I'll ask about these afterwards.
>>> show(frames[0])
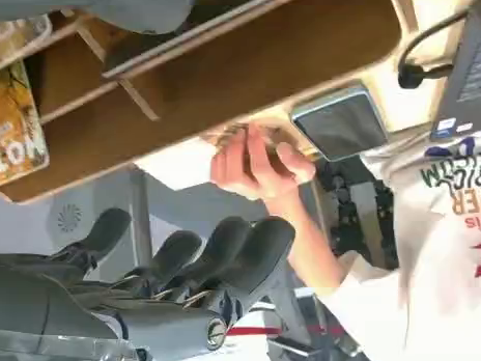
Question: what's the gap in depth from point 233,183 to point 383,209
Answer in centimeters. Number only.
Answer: 170.6

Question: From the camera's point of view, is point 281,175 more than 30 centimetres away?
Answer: yes

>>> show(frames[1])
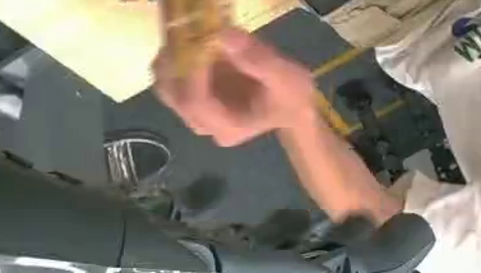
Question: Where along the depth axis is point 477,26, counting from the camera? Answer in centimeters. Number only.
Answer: 72.9

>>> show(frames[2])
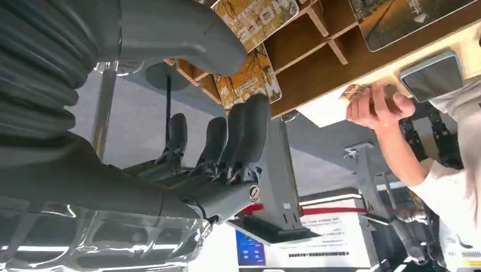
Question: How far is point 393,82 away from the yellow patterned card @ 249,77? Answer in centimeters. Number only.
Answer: 37.0

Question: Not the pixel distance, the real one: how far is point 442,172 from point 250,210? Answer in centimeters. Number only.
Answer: 83.8

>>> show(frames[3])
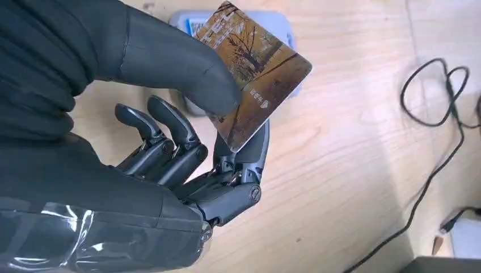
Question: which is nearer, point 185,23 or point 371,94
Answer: point 185,23

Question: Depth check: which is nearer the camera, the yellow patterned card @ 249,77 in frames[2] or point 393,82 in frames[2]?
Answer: yellow patterned card @ 249,77 in frames[2]

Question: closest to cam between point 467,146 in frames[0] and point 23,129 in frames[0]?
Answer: point 23,129 in frames[0]

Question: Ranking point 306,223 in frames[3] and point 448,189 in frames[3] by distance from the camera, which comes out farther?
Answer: point 448,189 in frames[3]

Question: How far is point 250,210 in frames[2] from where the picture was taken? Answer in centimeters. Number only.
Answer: 127.8

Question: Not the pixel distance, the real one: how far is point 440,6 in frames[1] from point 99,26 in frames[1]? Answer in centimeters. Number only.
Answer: 52.2

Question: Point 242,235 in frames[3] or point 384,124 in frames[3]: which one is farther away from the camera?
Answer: point 384,124 in frames[3]

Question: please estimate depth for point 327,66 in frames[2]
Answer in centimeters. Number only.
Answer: 19.1

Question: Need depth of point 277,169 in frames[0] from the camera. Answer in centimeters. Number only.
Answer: 49.3

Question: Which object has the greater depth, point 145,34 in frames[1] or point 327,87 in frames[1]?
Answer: point 327,87 in frames[1]

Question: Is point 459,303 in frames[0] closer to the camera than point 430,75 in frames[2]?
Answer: no

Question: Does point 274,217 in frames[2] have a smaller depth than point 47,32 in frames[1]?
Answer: no

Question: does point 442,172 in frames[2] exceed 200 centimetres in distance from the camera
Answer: no

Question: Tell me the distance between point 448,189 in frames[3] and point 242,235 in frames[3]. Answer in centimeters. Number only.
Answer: 43.6

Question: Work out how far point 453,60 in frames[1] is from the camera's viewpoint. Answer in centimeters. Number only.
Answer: 73.4

